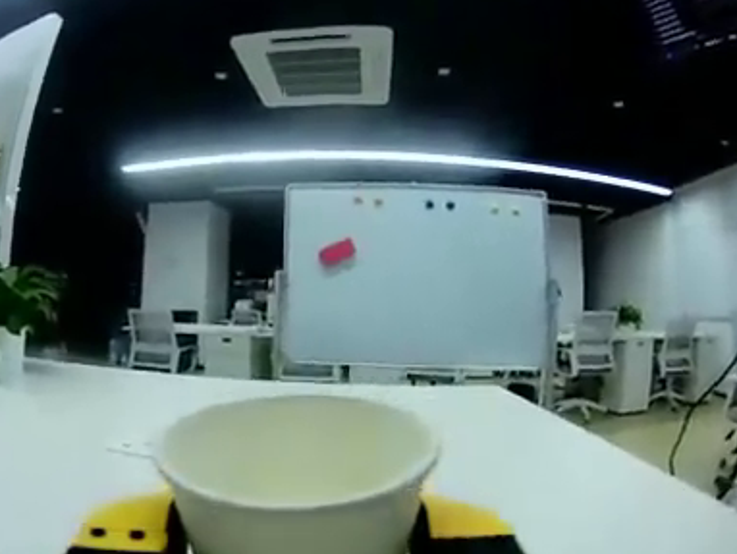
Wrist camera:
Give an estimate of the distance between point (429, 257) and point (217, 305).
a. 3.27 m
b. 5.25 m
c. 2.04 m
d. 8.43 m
b

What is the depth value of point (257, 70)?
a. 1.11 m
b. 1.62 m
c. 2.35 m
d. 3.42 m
c

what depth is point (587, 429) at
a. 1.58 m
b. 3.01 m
b

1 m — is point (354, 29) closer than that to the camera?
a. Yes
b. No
b

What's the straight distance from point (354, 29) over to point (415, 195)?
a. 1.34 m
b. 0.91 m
a

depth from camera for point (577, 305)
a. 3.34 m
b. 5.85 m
b

